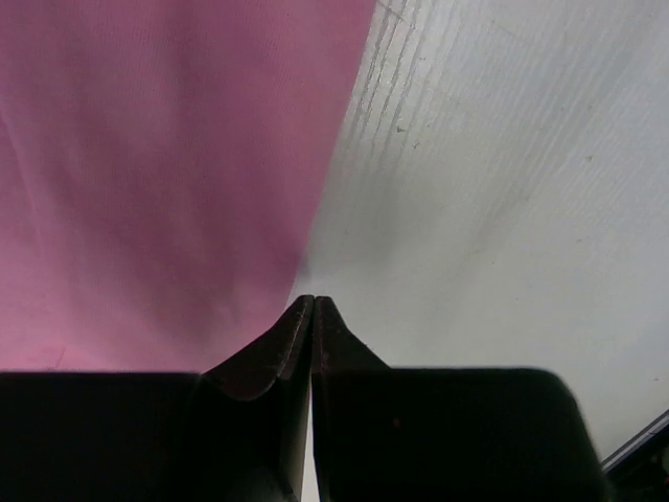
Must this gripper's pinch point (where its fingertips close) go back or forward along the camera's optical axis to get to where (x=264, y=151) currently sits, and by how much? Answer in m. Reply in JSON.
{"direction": "back", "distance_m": 0.022}

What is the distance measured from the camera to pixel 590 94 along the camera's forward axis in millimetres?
134

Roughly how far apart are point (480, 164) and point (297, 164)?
0.065 meters

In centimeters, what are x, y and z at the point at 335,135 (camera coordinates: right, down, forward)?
(0.1, -3.8, 12.8)

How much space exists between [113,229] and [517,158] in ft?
0.465

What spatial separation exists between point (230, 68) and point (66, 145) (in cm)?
5.3

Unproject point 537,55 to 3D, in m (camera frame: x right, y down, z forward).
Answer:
(0.063, -0.061, 0.123)

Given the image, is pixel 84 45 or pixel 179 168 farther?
pixel 179 168

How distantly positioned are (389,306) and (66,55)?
0.464 ft

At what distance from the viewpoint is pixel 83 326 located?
6.30 inches

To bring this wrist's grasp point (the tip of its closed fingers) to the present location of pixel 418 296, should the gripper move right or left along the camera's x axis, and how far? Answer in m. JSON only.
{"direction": "right", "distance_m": 0.044}

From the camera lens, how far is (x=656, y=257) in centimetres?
18.8

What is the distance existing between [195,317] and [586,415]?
267mm

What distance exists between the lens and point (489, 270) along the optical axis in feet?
0.576

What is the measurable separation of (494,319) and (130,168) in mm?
168

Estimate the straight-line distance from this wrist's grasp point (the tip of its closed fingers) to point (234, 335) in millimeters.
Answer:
47

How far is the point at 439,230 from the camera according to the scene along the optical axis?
158 mm

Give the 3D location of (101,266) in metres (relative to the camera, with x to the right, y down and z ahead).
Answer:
(-0.081, 0.003, 0.144)

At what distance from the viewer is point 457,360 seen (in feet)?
0.696

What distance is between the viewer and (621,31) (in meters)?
0.123

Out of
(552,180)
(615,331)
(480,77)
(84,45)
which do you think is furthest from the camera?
(615,331)

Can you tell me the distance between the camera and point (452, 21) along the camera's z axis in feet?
0.373

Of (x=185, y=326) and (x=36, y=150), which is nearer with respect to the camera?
(x=36, y=150)

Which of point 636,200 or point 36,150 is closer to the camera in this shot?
point 36,150

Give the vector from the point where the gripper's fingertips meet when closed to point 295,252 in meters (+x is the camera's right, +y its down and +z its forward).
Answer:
(-0.008, -0.019, 0.004)

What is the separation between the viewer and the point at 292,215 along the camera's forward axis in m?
0.144

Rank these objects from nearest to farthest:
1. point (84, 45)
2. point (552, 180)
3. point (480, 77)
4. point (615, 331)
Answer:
point (84, 45)
point (480, 77)
point (552, 180)
point (615, 331)
